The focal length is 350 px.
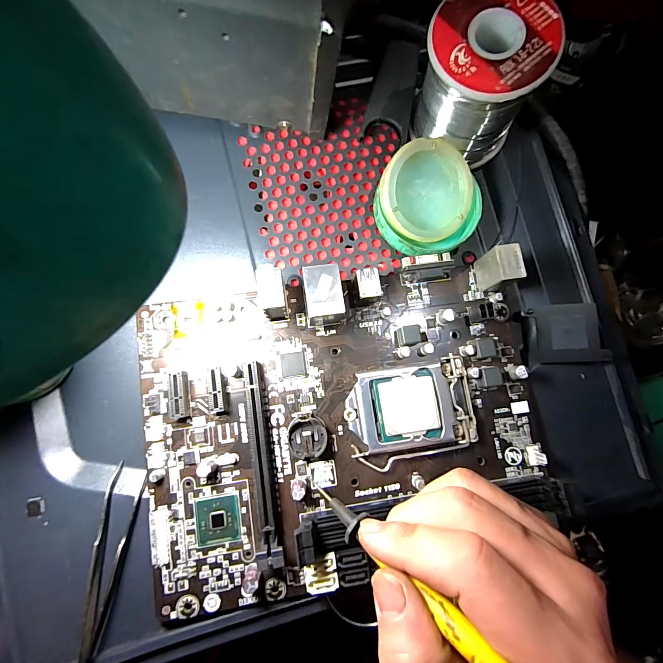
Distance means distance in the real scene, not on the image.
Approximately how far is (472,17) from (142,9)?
14.8 cm

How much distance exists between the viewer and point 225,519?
18.6 centimetres

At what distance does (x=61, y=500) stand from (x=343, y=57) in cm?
31.6

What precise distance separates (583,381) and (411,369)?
0.373ft

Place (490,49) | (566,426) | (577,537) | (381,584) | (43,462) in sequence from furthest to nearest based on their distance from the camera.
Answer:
(577,537)
(566,426)
(43,462)
(490,49)
(381,584)

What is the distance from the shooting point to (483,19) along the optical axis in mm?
166

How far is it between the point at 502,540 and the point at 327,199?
0.201 meters

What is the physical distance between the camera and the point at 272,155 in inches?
8.85

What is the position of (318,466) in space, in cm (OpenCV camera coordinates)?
(-0.7, 7.6, 19.7)

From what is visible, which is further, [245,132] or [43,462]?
[245,132]

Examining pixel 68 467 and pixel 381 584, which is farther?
pixel 68 467

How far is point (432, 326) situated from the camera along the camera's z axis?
216 mm

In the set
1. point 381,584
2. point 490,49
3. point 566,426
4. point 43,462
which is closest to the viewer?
point 381,584

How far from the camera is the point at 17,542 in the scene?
180mm

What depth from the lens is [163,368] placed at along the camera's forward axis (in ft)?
0.651

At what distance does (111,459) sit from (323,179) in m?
0.209

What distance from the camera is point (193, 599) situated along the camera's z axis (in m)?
0.180

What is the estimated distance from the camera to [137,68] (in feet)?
0.571

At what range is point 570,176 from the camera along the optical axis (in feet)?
0.749

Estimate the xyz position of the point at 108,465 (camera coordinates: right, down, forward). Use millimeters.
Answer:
(-124, 75, 194)

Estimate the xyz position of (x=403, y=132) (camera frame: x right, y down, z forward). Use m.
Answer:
(0.046, -0.128, 0.224)

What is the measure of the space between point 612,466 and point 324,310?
0.663 ft
